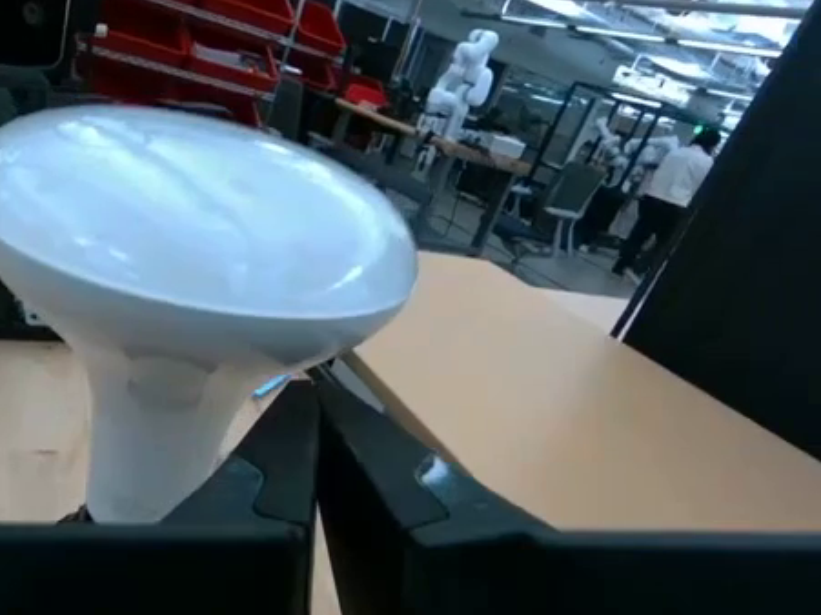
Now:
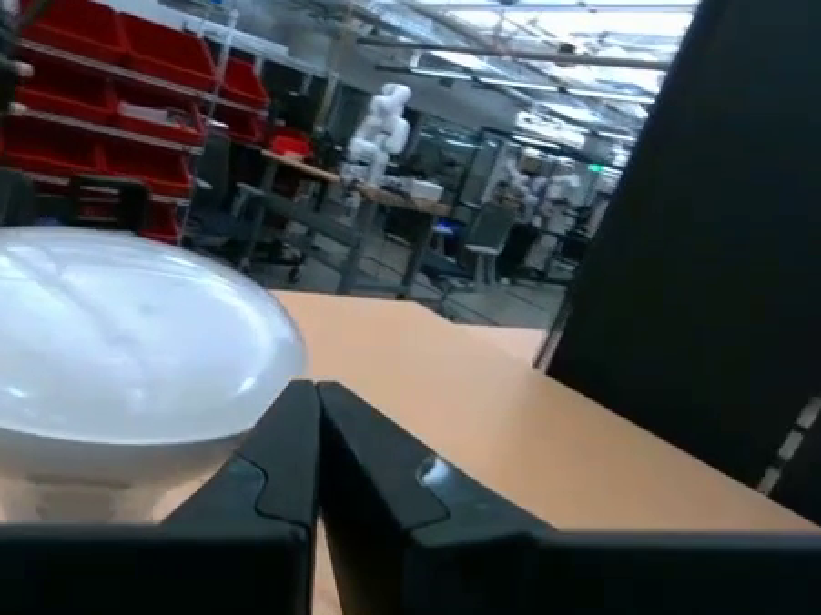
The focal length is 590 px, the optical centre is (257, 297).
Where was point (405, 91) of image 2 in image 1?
[492, 38]
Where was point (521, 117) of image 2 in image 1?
[619, 71]
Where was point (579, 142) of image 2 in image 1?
[683, 101]
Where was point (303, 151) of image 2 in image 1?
[378, 101]
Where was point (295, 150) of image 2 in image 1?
[370, 99]
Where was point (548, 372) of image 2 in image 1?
[627, 341]
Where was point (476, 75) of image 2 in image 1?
[572, 23]
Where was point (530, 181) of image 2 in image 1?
[622, 142]
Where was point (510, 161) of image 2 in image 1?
[602, 119]
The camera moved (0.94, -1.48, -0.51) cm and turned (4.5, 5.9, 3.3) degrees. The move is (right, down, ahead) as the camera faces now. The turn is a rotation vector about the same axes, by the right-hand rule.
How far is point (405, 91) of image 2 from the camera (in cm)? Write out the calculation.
Same point in image 1: (492, 38)
Lens distortion: small
Without the rotation = (492, 38) rotated by (-4.5, -5.9, -3.3) degrees = (405, 88)
Shift in y = 88 - 91 = -3 px, too small to triangulate
Depth: about 330.0 cm
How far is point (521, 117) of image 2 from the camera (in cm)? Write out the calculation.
Same point in image 1: (619, 71)
Lens distortion: small
Without the rotation = (619, 71) rotated by (-4.5, -5.9, -3.3) degrees = (521, 116)
Shift in y = 116 - 117 = -1 px, too small to triangulate
Depth: about 563.6 cm
